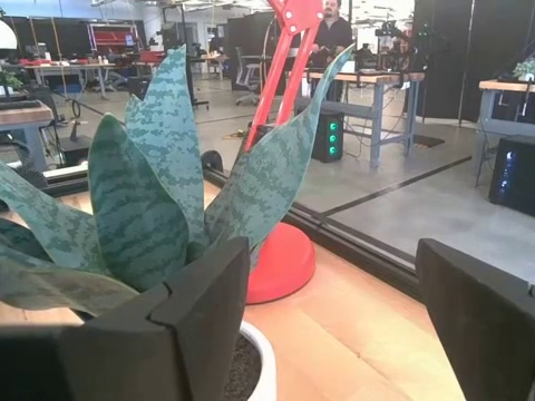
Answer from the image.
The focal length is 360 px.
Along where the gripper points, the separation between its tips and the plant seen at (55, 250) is 31 millimeters.
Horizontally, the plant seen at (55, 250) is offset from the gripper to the left.
